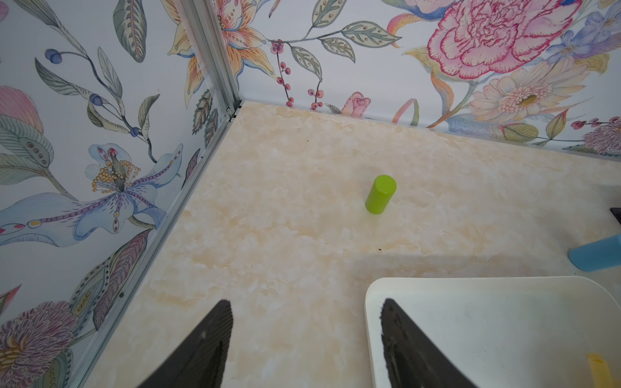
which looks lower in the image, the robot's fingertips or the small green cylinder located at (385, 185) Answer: the robot's fingertips
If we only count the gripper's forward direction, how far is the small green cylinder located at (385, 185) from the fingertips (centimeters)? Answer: 19.8 centimeters
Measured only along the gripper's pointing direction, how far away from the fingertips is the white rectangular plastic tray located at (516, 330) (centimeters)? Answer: 9.3 centimeters
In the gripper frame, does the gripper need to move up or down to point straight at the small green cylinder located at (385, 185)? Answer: down
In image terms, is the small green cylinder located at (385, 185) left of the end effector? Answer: no
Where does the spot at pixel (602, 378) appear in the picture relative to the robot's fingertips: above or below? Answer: below
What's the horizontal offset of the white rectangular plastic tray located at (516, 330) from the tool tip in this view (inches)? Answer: 9.6 inches right
